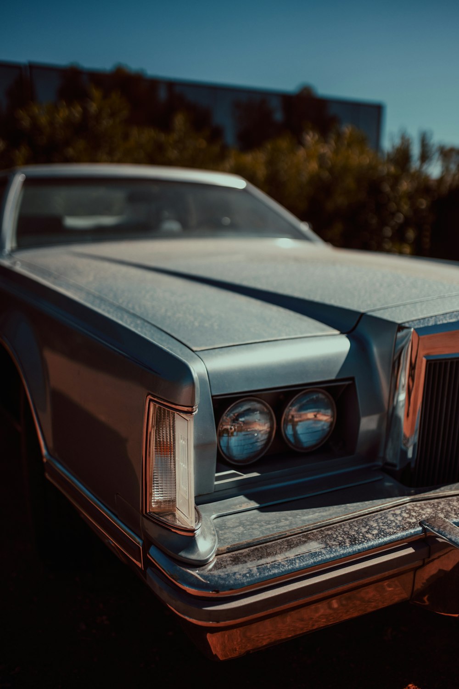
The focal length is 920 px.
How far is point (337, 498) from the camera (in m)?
2.224
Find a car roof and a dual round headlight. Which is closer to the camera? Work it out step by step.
Car roof: pixel (131, 173), depth ≈ 403.7 cm
Dual round headlight: pixel (261, 425), depth ≈ 227.8 cm
Compare the depths: 227.8 < 403.7
Answer: dual round headlight
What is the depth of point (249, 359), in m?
2.220
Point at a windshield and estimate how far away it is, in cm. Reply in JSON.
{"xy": [145, 212], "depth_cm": 399.9}
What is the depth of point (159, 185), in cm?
406.3
